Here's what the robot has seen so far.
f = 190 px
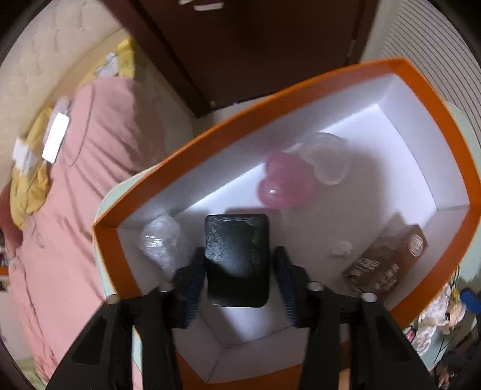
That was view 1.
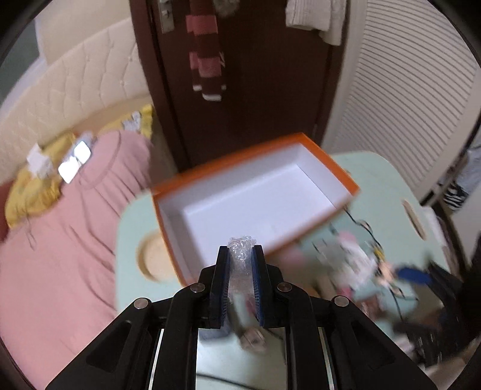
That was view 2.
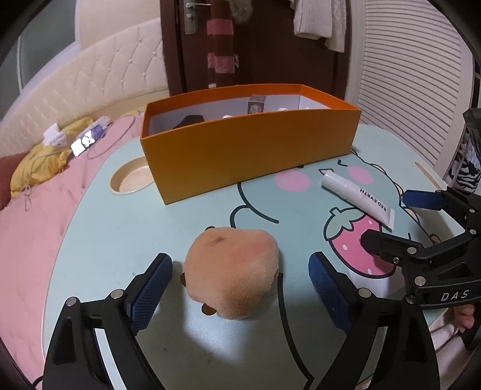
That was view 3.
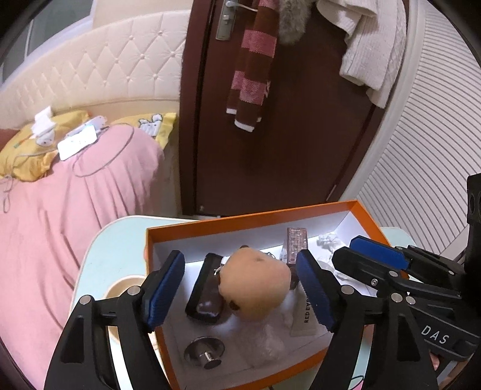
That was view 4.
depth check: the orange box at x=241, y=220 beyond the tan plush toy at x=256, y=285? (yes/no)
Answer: yes
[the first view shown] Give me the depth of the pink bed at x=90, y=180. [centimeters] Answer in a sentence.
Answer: It's roughly 28.0 cm from the lens.
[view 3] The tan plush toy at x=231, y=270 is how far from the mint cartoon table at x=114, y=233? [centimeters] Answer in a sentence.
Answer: It comes to 12.1 cm.
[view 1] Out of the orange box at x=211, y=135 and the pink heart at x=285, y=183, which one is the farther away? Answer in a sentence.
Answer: The farther one is the pink heart.
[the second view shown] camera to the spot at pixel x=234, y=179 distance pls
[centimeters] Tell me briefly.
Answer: Depth: 27.0 cm.
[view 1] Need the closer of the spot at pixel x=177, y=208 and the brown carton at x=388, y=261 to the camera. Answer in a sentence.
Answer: The brown carton at x=388, y=261 is closest.
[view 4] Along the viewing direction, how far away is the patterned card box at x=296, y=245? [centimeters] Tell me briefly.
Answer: 15.8 cm or so.
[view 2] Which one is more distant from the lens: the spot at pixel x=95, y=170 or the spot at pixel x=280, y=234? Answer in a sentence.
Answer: The spot at pixel x=95, y=170 is further.
